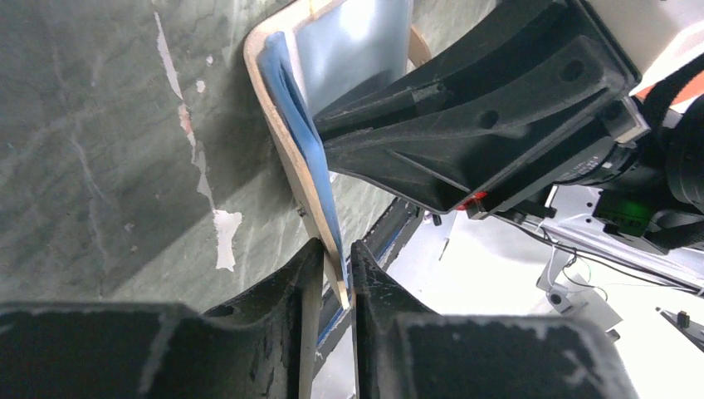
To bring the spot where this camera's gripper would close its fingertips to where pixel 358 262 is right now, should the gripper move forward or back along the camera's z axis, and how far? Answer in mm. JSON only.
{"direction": "back", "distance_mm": 37}

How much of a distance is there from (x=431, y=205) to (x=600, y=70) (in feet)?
0.31

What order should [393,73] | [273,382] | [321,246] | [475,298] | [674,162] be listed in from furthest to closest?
[475,298] → [393,73] → [674,162] → [321,246] → [273,382]

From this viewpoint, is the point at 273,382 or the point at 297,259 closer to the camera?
the point at 273,382

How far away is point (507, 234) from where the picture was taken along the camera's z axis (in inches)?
43.75

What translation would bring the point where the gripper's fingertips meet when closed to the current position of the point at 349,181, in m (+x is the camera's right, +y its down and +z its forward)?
(0.005, -0.032, 0.110)

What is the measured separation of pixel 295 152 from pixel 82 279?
0.08 m

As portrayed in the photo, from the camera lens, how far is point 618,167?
18.8cm

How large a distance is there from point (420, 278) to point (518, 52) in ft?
2.32

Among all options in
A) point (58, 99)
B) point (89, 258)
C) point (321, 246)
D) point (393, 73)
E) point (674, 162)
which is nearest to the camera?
point (58, 99)

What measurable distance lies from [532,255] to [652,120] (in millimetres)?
1017

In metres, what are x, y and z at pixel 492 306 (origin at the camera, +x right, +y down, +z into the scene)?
(0.461, 0.339, 1.159)

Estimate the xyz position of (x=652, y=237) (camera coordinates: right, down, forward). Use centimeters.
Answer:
(19.0, 2.2, 22.4)

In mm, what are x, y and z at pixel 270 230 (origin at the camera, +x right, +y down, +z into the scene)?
(-43, 15, 191)

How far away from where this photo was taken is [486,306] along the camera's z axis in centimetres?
116.5

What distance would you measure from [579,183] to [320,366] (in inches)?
11.13

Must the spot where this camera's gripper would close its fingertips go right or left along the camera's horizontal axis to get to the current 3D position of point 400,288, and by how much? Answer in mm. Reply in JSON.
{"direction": "right", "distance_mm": 19}

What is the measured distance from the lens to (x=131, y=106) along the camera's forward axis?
0.10m

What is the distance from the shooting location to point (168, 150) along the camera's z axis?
0.389 ft

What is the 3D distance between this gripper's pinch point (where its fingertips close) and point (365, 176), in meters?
0.05

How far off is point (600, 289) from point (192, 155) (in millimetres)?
979

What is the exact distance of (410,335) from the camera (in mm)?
33

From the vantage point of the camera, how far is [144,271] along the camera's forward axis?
12.9 centimetres

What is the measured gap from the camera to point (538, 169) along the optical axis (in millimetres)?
167

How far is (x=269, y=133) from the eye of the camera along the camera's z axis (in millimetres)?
160

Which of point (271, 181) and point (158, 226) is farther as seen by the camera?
point (271, 181)
